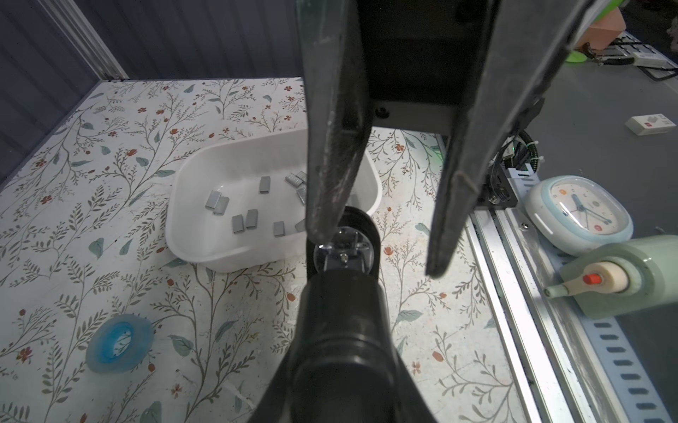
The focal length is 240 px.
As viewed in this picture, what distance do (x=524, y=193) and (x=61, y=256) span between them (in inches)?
25.43

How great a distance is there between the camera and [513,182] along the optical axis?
0.36 m

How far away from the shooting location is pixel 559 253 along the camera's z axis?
304mm

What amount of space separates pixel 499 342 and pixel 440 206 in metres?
0.27

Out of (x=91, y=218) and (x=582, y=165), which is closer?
(x=91, y=218)

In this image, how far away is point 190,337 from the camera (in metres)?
0.26

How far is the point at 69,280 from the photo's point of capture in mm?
296

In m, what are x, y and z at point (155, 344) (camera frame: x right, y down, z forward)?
(-0.199, 0.135, 0.257)

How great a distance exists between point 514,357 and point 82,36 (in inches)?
36.79

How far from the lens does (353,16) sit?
7.8 centimetres

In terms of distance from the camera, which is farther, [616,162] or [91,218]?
[616,162]

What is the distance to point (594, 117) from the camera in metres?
0.44

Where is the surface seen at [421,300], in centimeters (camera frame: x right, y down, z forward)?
(9.6, 9.7, 27.8)

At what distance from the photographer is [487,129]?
62 millimetres

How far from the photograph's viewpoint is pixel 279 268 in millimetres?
300

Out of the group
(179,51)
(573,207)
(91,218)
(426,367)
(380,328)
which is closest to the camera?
(380,328)

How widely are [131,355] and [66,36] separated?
2.174 feet

